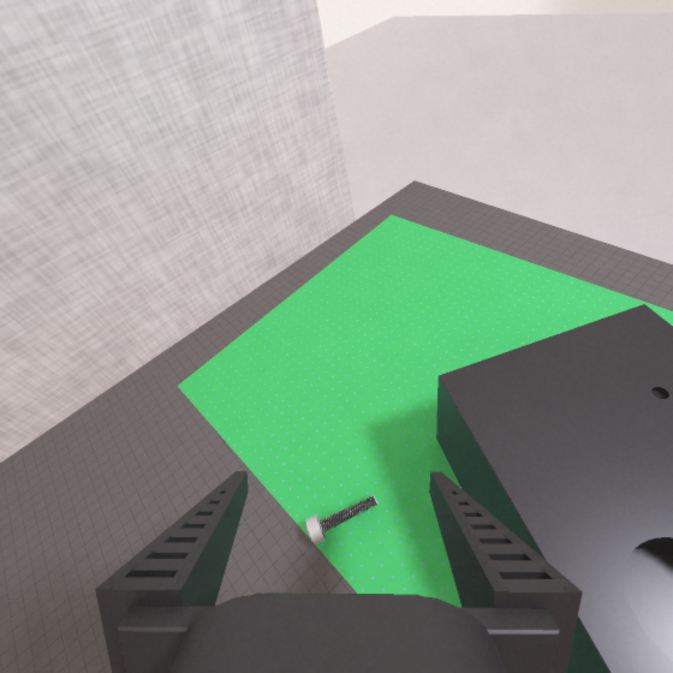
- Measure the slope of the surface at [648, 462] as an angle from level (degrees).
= 0
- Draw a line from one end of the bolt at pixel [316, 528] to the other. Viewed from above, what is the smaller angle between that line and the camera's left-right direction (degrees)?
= 22
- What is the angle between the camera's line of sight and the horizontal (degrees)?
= 48
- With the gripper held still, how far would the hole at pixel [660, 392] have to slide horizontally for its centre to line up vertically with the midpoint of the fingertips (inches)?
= 5.9
